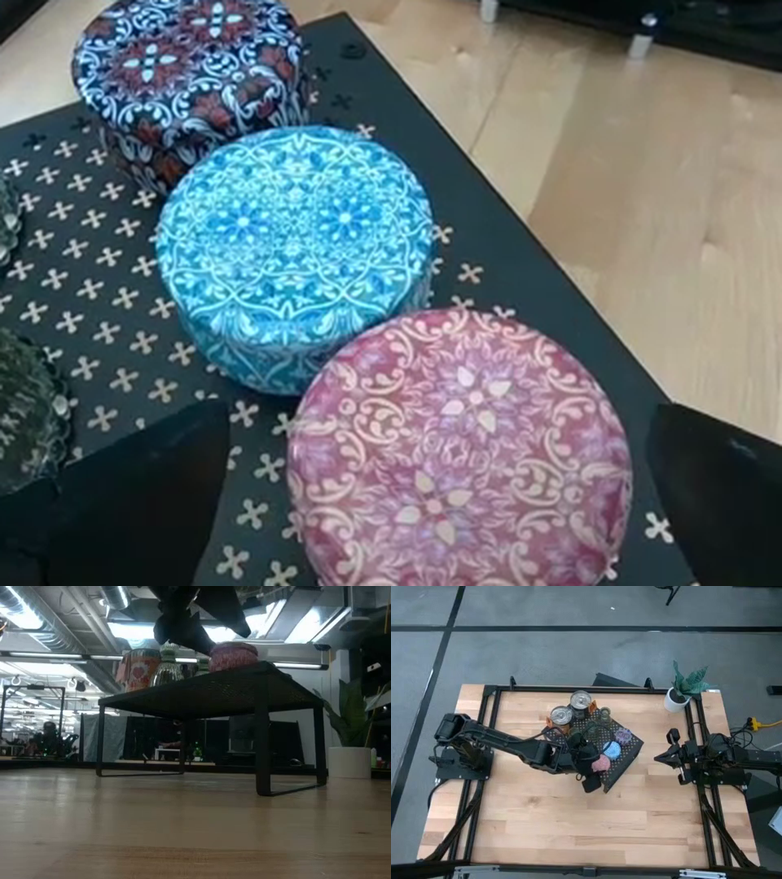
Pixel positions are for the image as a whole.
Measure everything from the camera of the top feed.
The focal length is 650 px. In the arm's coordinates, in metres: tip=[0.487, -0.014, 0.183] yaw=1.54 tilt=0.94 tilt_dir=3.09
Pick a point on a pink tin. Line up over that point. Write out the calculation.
Pink tin: pixel (461, 475)
Spot straight below the gripper: (430, 450)
Gap right in the image ~ 0.005 m
Gap up in the image ~ -0.005 m
Image right, in the arm's axes = (cos(yaw), sin(yaw)) = (cos(1.54), sin(1.54)) = (0.031, 1.000)
Image up, in the arm's axes = (-sin(yaw), cos(yaw)) = (-1.000, 0.031)
Move = gap right * image right + gap up * image up = 0.005 * (0.031, 1.000) + (-0.005) * (-1.000, 0.031) = (0.005, 0.005) m
New position = tip + move = (0.487, -0.014) + (0.005, 0.005) = (0.492, -0.009) m
Distance to move = sqrt(0.005**2 + 0.005**2) = 0.007 m
Already lined up (within 0.02 m)? 0.007 < 0.02, so yes
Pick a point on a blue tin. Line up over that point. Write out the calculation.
Blue tin: pixel (294, 247)
Spot straight below the gripper: (430, 450)
Gap right in the image ~ -0.028 m
Gap up in the image ~ 0.047 m
Image right, in the arm's axes = (cos(yaw), sin(yaw)) = (cos(1.54), sin(1.54)) = (0.031, 1.000)
Image up, in the arm's axes = (-sin(yaw), cos(yaw)) = (-1.000, 0.031)
Move = gap right * image right + gap up * image up = -0.028 * (0.031, 1.000) + 0.047 * (-1.000, 0.031) = (-0.048, -0.027) m
New position = tip + move = (0.487, -0.014) + (-0.048, -0.027) = (0.439, -0.041) m
Distance to move = sqrt((-0.048)**2 + (-0.027)**2) = 0.055 m
Already lined up (within 0.02 m)? 0.055 >= 0.02, so no
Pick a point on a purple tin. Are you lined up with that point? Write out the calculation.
Purple tin: pixel (190, 60)
Spot straight below the gripper: (430, 450)
Gap right in the image ~ -0.058 m
Gap up in the image ~ 0.103 m
Image right, in the arm's axes = (cos(yaw), sin(yaw)) = (cos(1.54), sin(1.54)) = (0.031, 1.000)
Image up, in the arm's axes = (-sin(yaw), cos(yaw)) = (-1.000, 0.031)
Move = gap right * image right + gap up * image up = -0.058 * (0.031, 1.000) + 0.103 * (-1.000, 0.031) = (-0.105, -0.055) m
New position = tip + move = (0.487, -0.014) + (-0.105, -0.055) = (0.382, -0.069) m
Distance to move = sqrt((-0.105)**2 + (-0.055)**2) = 0.119 m
Lined up (within 0.02 m)? 0.119 >= 0.02, so no
